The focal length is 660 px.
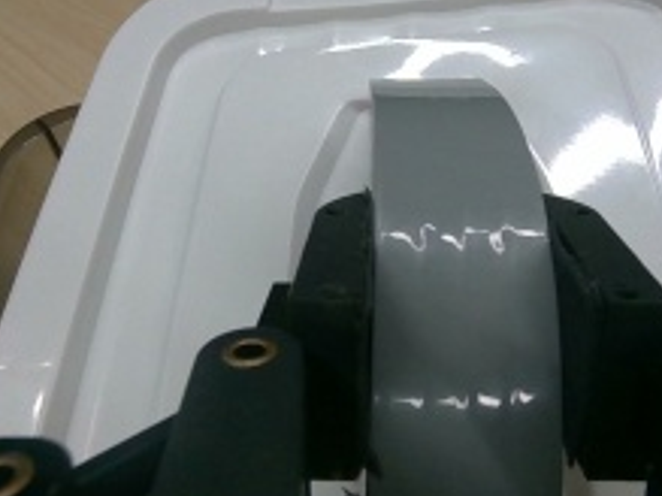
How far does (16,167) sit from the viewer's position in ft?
0.94

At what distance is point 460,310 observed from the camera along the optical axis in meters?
0.08

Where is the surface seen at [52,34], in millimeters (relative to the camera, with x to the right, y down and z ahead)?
(-219, -170, 532)

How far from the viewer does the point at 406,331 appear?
0.268ft

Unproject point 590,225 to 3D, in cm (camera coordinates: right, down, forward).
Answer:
(3.6, -0.3, 8.7)

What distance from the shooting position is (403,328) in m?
0.08

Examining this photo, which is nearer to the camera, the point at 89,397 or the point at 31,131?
the point at 89,397

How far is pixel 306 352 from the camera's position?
7.6 centimetres

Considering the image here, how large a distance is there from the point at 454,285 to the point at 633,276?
0.02m

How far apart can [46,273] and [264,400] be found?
3.60 inches

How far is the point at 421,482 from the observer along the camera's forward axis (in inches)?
3.10

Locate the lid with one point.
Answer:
(210, 143)

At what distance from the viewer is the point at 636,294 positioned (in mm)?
71

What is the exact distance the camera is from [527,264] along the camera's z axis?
84 millimetres

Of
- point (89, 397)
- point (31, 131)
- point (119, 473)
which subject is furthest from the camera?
point (31, 131)

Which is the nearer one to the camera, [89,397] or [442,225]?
[442,225]
